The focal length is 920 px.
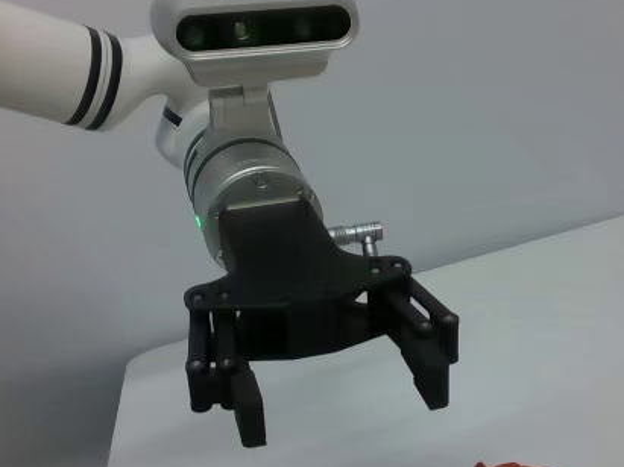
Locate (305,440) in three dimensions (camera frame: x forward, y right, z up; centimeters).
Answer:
(59.7, -0.4, -13.5)

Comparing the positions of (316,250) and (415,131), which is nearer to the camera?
(316,250)

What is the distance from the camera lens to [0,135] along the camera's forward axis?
823mm

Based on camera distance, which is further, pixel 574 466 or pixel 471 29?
pixel 471 29

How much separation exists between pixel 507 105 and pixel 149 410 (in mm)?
432

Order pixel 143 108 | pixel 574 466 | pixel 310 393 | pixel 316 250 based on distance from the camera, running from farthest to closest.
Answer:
pixel 143 108, pixel 310 393, pixel 574 466, pixel 316 250

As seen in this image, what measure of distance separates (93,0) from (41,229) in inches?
8.11

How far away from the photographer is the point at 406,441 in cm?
56.0

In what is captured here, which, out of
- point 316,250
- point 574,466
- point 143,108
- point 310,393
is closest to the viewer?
point 316,250

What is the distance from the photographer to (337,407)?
63.4 cm

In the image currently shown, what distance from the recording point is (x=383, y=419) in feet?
1.959

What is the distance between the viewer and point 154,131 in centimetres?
83.2

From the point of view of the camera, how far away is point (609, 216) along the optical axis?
2.965ft

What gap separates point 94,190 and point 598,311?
1.480 ft

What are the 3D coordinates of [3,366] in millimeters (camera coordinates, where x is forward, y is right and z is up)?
(869, -282, -123)

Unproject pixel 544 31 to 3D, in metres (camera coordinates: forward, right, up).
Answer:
(0.854, 0.217, 0.189)

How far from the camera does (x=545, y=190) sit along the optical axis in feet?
2.929

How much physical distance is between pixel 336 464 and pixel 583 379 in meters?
0.168

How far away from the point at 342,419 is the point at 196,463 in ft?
0.326

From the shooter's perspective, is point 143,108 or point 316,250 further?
point 143,108

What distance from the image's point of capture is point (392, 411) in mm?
606

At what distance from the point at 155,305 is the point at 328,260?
0.501 metres

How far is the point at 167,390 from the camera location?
29.54 inches
